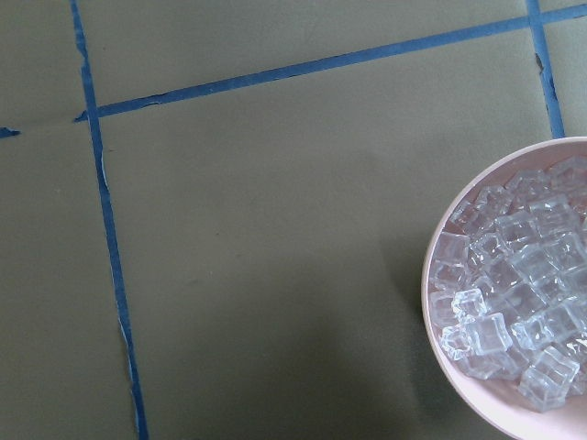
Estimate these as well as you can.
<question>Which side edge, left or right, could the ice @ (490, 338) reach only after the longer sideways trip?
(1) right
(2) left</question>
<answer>(2)</answer>
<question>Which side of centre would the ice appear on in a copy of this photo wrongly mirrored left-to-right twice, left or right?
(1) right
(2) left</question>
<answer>(1)</answer>
